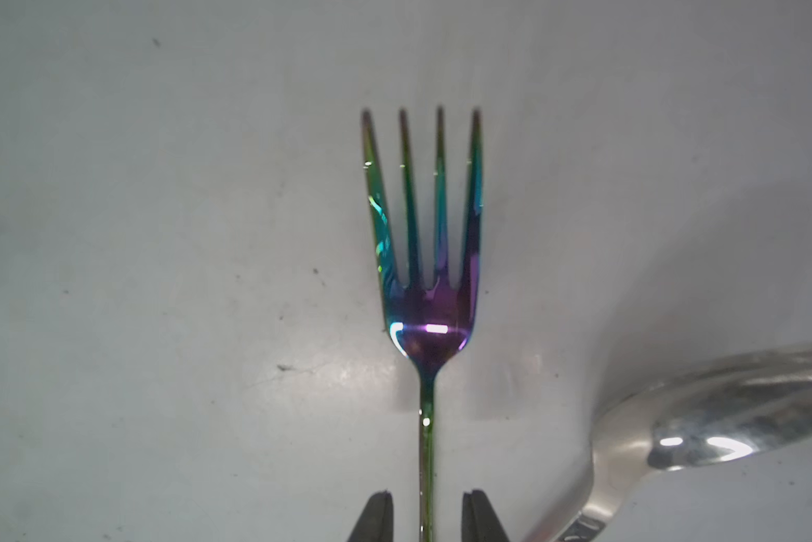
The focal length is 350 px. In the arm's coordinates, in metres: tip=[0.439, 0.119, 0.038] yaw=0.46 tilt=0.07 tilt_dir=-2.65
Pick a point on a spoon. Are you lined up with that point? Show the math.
Spoon: at (742, 410)
Spot straight below the gripper: (439, 446)
Gap right in the image ≈ 0.078 m
Gap up in the image ≈ 0.027 m
Image right, in the arm's axes = (cos(yaw), sin(yaw)) = (cos(0.46), sin(0.46)) = (0.896, 0.444)
Image up, in the arm's axes = (-sin(yaw), cos(yaw)) = (-0.444, 0.896)
Move = gap right * image right + gap up * image up = 0.078 * (0.896, 0.444) + 0.027 * (-0.444, 0.896) = (0.058, 0.059) m
New position = tip + move = (0.439, 0.119) + (0.058, 0.059) = (0.497, 0.178) m
Distance to move = sqrt(0.058^2 + 0.059^2) = 0.083 m
Lined up (within 0.02 m)? 0.083 >= 0.02, so no
